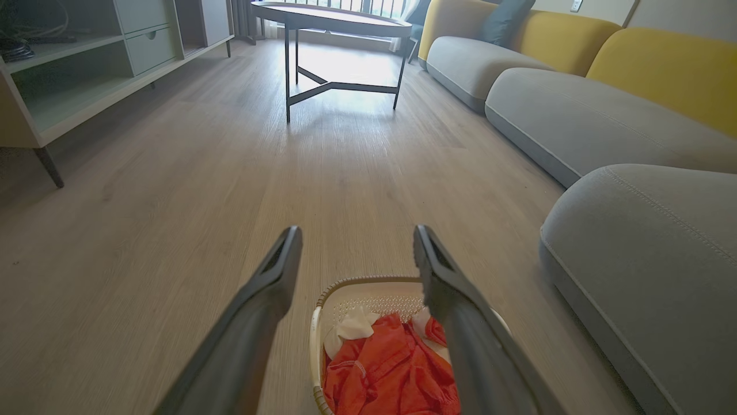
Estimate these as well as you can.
Estimate how far the basket at <350, 289> lies from the spot at <607, 116> in the physical scene. Answer in mm.
Answer: approx. 1090 millimetres
Nearer to camera: the basket at <350, 289>, or the spot at <216, 37>?
Answer: the basket at <350, 289>
What distance separates the spot at <607, 116> from the camera in mm?
Answer: approx. 960 millimetres
Is the spot at <434, 140> less than 700 millimetres away from where the picture was taken? Reply YES or NO.
Answer: NO
Give me the depth of the spot at <83, 218>. Answer in mm.
Answer: approx. 748 millimetres
